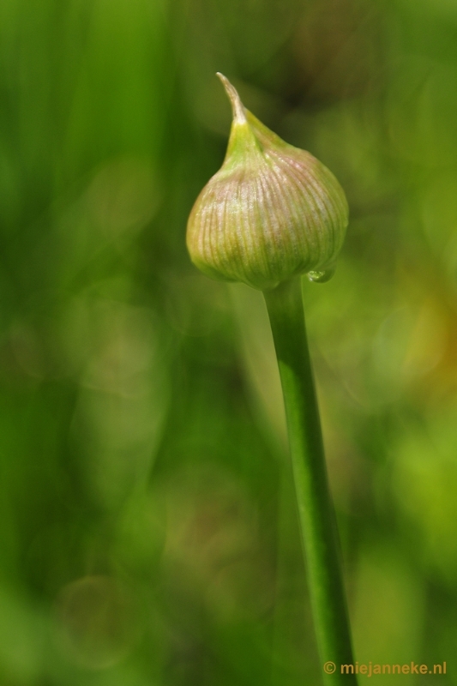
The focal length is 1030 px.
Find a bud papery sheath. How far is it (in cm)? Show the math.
Location: (266, 209)
Opposite edges: (219, 74), (281, 281)
Span in the image = √((281 − 219)² + (281 − 74)²) = 216 px
Real span ≈ 3.2 cm
Distance from the camera = focal length × real span ÷ span in the image = 1030 × 3.2 ÷ 216 = 15.3 cm
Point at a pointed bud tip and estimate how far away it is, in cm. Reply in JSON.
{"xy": [233, 100], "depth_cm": 16.1}
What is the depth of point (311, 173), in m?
0.151
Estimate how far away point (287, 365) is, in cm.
15.6
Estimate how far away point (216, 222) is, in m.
0.151
